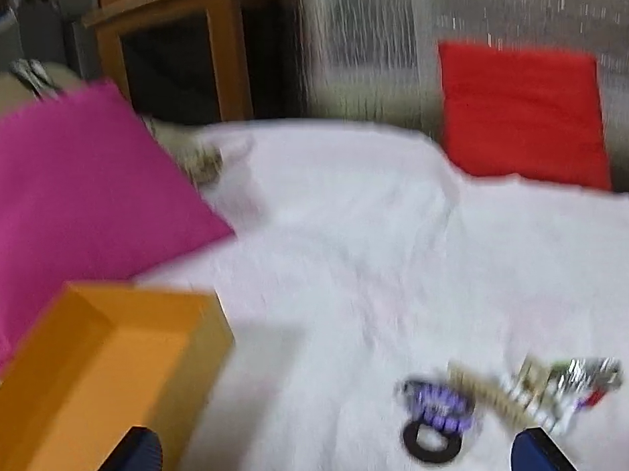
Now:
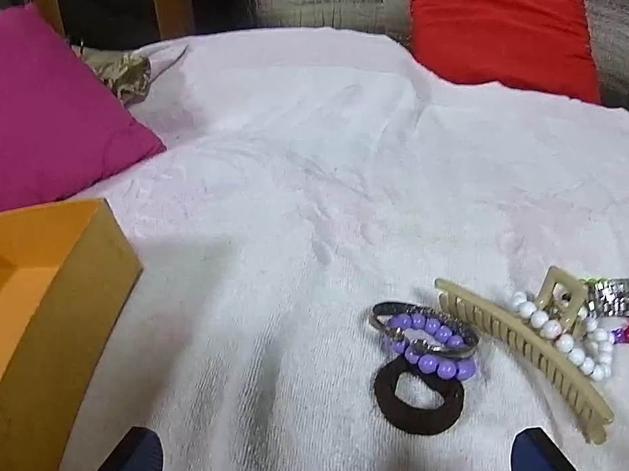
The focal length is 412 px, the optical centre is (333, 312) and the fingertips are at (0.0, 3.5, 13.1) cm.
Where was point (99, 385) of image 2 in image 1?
[207, 426]
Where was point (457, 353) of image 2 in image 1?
[459, 414]
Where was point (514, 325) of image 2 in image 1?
[498, 396]
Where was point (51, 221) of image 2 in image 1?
[164, 302]
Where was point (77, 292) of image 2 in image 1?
[196, 359]
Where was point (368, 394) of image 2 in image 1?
[398, 438]
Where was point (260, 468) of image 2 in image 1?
out of view
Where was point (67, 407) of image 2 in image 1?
[184, 439]
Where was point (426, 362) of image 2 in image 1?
[438, 419]
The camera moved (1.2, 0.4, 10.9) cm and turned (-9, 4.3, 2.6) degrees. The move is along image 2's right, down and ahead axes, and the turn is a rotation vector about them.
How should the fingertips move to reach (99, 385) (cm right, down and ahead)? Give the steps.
In image 1: (207, 426)
Lens distortion: too large to triangulate
Depth by eye ≈ 21.0 cm
Right of the camera ≈ -13.7 cm
Down from the camera ≈ 4.3 cm
From the fingertips = (right, down, depth) − fingertips = (-13.7, 4.3, 21.0) − (0.0, 3.5, 13.1) = (-13.7, 0.8, 7.9) cm
Would the fingertips close on that exact spot? no
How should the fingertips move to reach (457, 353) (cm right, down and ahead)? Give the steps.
In image 1: (459, 414)
Lens distortion: too large to triangulate
Depth by eye ≈ 20.3 cm
Right of the camera ≈ 6.3 cm
Down from the camera ≈ 2.1 cm
From the fingertips = (right, down, depth) − fingertips = (6.3, 2.1, 20.3) − (0.0, 3.5, 13.1) = (6.3, -1.4, 7.2) cm
Would the fingertips close on that exact spot? no
